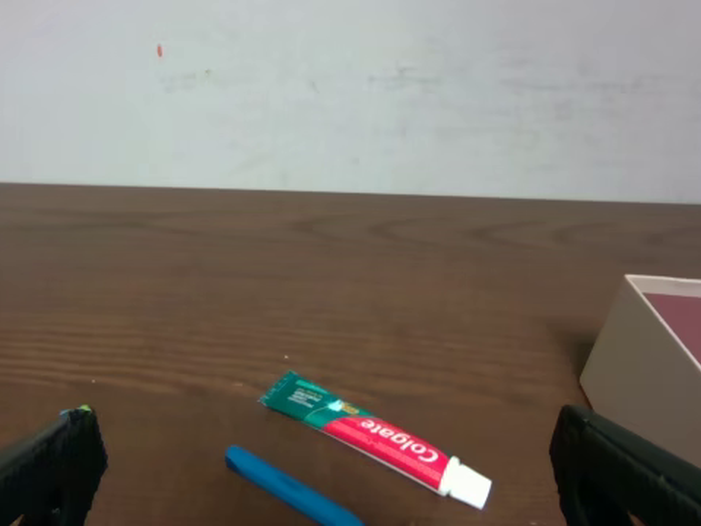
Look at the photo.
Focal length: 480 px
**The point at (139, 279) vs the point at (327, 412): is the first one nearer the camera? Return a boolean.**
False

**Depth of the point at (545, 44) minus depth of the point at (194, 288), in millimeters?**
About 114mm.

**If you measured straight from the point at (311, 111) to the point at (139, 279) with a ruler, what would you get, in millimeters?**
About 281mm.

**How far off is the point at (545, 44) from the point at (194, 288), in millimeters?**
About 454mm.

